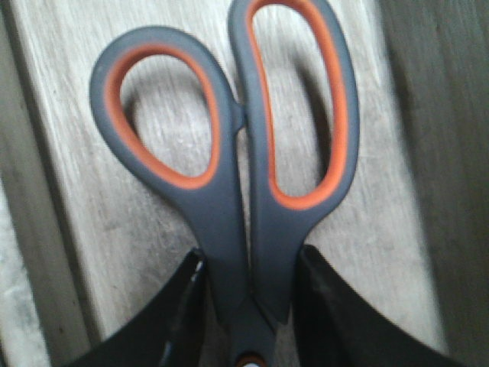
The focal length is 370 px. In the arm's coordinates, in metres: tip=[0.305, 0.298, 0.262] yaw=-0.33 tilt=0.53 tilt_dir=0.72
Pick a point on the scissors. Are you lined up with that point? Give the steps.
Scissors: pixel (252, 293)
Going straight down, the gripper lands at: (249, 277)
Gap right in the image ≈ -0.001 m
Gap up in the image ≈ -0.003 m
Image right, in the arm's axes = (cos(yaw), sin(yaw)) = (cos(-0.33), sin(-0.33)) = (0.946, -0.324)
Image up, in the arm's axes = (-sin(yaw), cos(yaw)) = (0.324, 0.946)
Move = gap right × image right + gap up × image up = -0.001 × (0.946, -0.324) + (-0.003) × (0.324, 0.946) = (-0.002, -0.003) m
Goal = tip + move = (0.305, 0.298) + (-0.002, -0.003) = (0.303, 0.295) m
Length of the move = √((-0.002)² + (-0.003)²) = 0.004 m
Lined up (within 0.02 m)? 0.004 < 0.02, so yes
